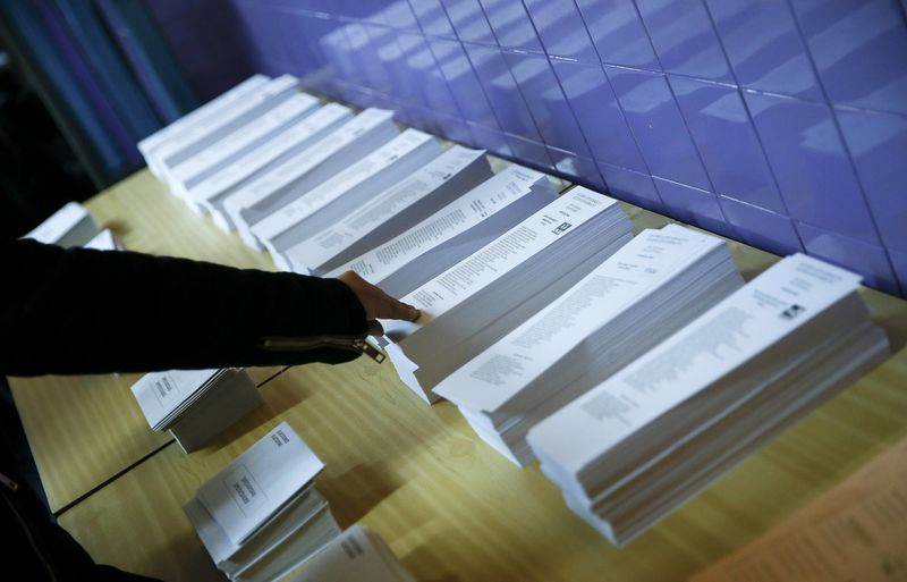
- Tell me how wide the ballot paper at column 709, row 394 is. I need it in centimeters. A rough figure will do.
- 10 centimeters
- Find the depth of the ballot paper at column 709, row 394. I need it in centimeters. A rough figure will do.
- 100 centimeters
